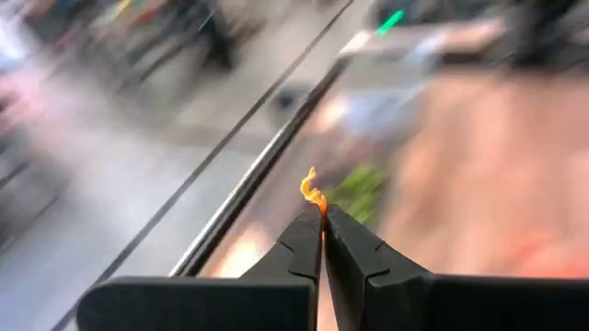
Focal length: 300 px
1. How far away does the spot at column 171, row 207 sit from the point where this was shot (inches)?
About 78.2 in from the camera.
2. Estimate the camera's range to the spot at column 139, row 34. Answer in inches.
Its depth is about 128.2 in.
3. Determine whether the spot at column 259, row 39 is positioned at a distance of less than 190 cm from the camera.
Nope.
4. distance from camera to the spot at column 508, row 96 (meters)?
Close to 0.495 m.
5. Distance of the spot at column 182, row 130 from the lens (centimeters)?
Maybe 277.7 cm.
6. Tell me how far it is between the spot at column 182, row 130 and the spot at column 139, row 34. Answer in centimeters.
Roughly 139.0 cm.
